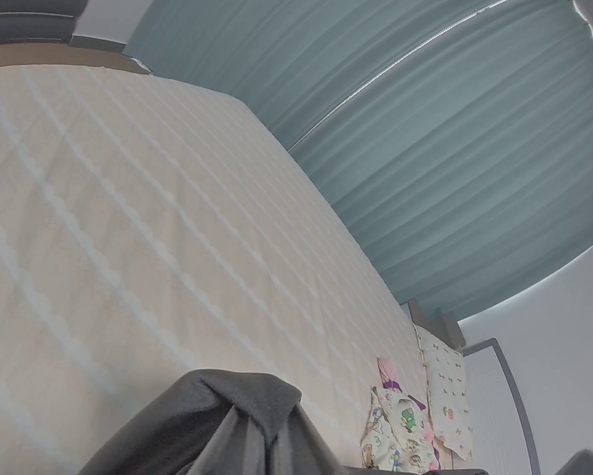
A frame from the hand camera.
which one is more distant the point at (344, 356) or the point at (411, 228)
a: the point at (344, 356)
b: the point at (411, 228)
b
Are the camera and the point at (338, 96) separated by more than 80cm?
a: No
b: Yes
b
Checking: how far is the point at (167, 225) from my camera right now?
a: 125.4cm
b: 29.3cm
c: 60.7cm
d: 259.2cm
b
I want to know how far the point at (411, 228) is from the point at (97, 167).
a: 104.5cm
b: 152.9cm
b
